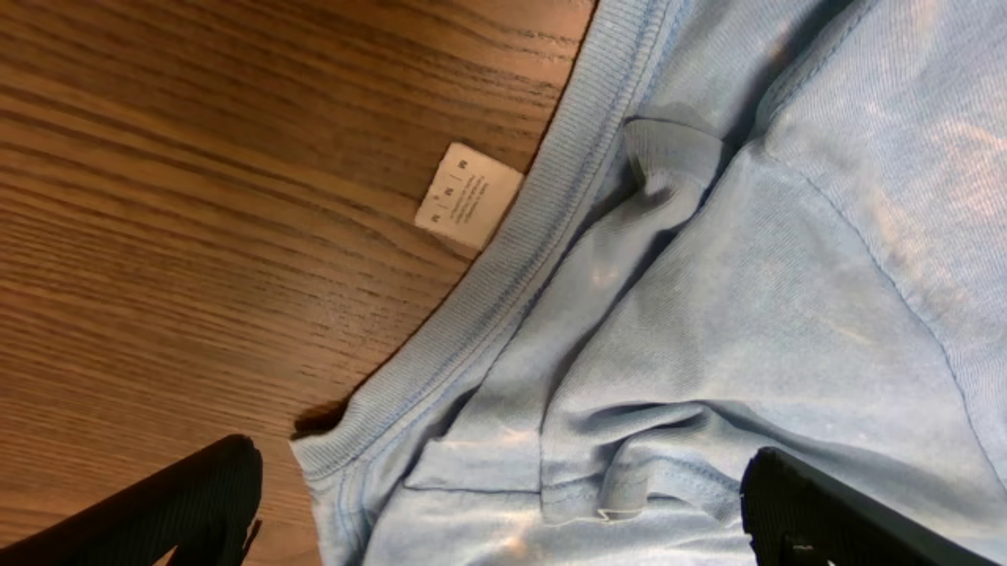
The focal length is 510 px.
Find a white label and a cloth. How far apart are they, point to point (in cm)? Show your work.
White label: at (474, 187), depth ≈ 14.5 cm
Cloth: at (729, 297), depth ≈ 14.6 cm
Offset across the image ≈ 7.9 cm
Depth offset = 14.6 - 14.5 = 0.1 cm
Distance = sqrt(offset across the image^2 + depth offset^2) = sqrt(7.9^2 + 0.1^2) = 7.9 cm
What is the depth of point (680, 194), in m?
0.130
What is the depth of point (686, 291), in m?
0.146
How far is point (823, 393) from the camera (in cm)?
16.4
